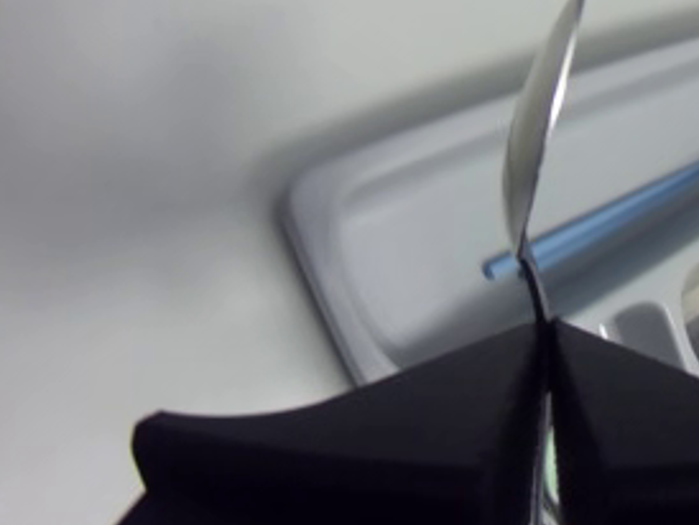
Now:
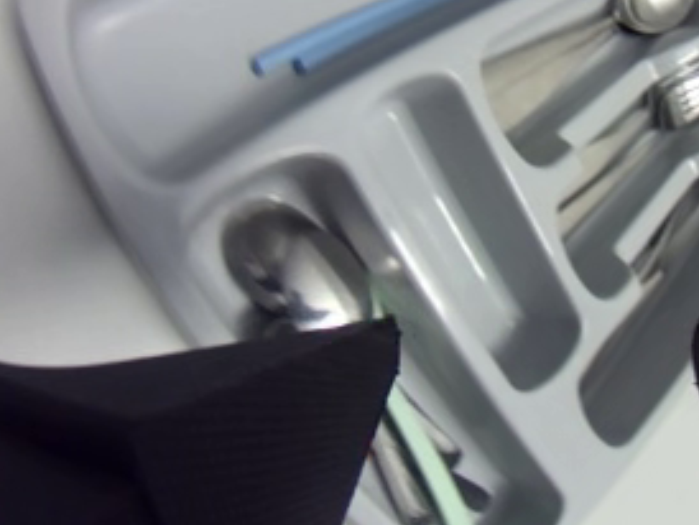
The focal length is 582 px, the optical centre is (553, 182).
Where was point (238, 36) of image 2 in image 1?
[471, 243]
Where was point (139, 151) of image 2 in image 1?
[382, 338]
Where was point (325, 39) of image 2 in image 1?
[546, 250]
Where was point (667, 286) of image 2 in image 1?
out of view
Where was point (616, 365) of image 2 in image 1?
out of view
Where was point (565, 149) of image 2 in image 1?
out of view
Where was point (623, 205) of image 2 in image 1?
out of view
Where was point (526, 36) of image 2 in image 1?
out of view
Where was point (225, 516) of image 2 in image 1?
on the gripper
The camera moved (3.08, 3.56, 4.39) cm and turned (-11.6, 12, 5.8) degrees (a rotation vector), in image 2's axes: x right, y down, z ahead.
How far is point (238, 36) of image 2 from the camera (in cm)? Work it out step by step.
Match in image 1: (471, 243)
Lens distortion: too large to triangulate
Depth ≈ 18.0 cm
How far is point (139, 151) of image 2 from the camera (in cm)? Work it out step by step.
Match in image 1: (382, 338)
Lens distortion: too large to triangulate
Depth ≈ 15.1 cm
